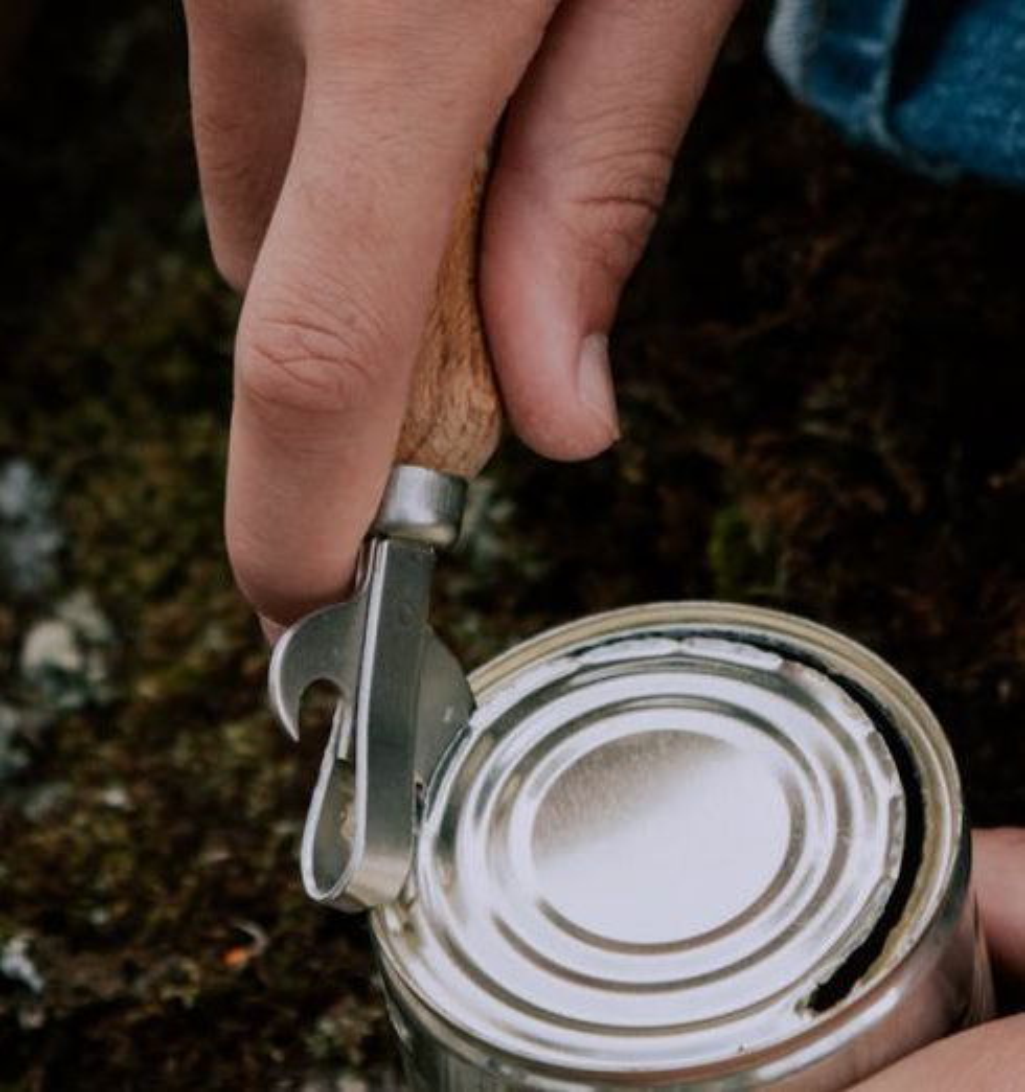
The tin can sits 394 millimetres from the camera.
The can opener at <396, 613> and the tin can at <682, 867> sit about 51 millimetres from each other.
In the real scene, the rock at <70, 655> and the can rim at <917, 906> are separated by 232 millimetres, point to point.
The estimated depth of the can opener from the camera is 403 millimetres.
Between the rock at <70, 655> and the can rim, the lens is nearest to the can rim.
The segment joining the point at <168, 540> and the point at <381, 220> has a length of 210 millimetres.
